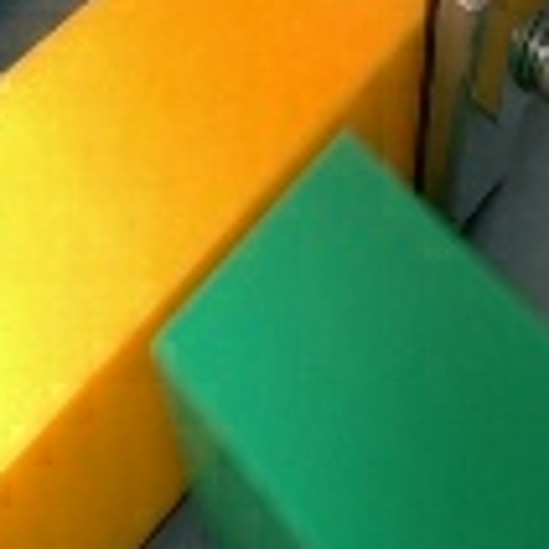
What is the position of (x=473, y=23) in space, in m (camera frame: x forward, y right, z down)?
(0.103, 0.026, -0.024)

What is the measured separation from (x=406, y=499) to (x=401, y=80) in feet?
0.17

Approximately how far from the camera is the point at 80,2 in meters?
0.17

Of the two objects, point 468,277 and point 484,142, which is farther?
point 484,142

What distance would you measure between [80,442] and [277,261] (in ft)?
0.09

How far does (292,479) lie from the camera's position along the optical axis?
0.254 feet

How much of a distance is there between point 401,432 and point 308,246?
0.062ft

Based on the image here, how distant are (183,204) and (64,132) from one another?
0.02m

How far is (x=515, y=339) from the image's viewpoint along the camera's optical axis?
0.268ft

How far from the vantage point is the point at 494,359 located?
0.265ft

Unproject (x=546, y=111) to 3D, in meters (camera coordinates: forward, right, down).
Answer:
(0.151, 0.052, -0.024)

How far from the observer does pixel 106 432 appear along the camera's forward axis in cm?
9.8

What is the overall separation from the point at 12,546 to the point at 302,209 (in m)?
0.04

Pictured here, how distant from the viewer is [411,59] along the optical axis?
112mm

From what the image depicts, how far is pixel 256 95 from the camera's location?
10.6 cm

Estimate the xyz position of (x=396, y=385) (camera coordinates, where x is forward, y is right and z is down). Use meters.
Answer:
(0.081, 0.012, 0.008)

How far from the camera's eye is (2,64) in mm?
162

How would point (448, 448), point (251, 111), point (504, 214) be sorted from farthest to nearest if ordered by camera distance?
point (504, 214) → point (251, 111) → point (448, 448)

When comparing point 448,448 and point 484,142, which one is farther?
point 484,142

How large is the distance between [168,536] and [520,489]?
63 millimetres

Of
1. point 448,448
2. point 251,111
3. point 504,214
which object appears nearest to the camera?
point 448,448

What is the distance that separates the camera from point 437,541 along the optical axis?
0.243ft

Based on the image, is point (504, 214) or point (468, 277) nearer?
point (468, 277)
